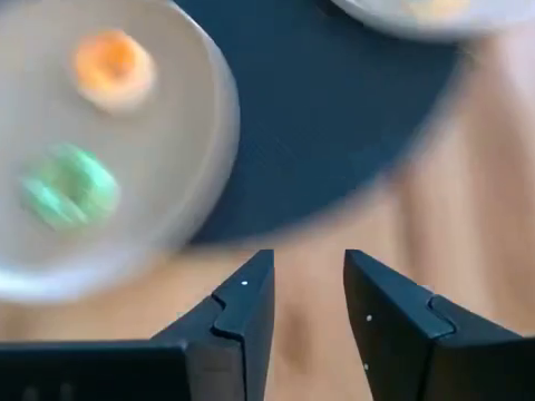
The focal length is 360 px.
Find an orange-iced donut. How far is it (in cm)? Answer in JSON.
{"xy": [114, 66], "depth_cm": 21.3}
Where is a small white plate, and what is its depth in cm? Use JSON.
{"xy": [438, 28], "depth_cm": 22.6}
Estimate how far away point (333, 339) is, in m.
0.196
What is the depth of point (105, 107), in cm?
22.0
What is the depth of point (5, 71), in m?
0.225
